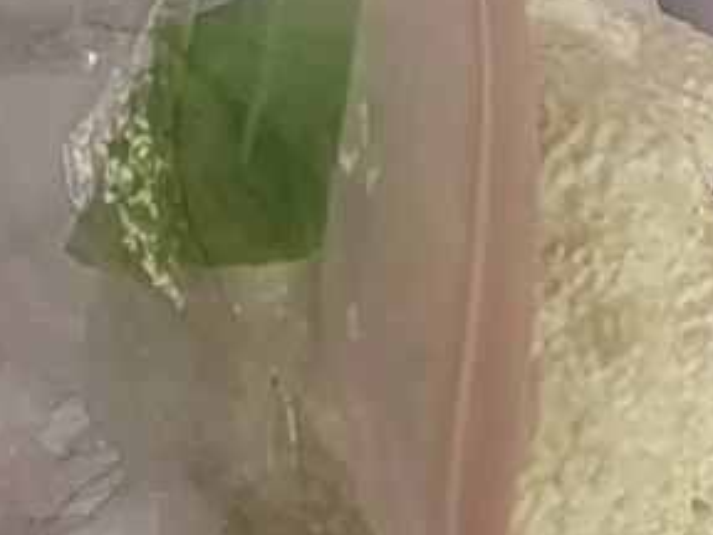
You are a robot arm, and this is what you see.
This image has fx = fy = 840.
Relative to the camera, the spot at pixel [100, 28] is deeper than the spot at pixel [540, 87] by 23 cm.
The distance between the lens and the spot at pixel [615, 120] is 9 cm.
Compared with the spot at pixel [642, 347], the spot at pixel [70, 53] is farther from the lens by 23 cm.
